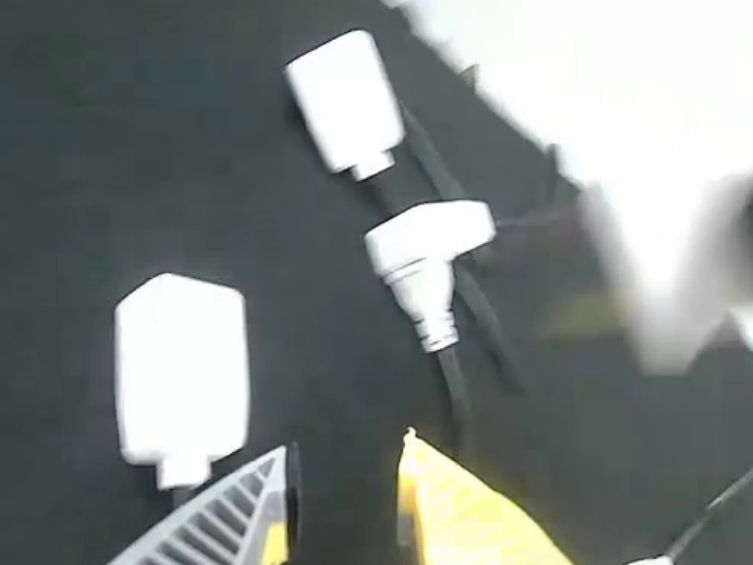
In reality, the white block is 4 centimeters wide.
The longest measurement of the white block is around 6 centimeters.
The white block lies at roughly 19 centimeters from the camera.
